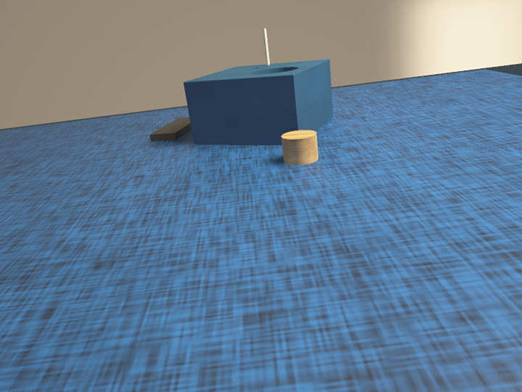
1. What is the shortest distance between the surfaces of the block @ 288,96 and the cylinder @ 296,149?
35 millimetres.
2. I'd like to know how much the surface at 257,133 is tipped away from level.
90 degrees.
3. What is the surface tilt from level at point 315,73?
90 degrees.
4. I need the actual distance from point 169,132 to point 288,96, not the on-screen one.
178 millimetres.
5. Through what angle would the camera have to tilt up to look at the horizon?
21 degrees.
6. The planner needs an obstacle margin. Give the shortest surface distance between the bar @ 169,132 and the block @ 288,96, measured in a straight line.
40 millimetres.
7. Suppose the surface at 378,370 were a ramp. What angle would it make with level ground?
0 degrees.
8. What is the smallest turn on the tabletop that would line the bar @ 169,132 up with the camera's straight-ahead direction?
15 degrees.
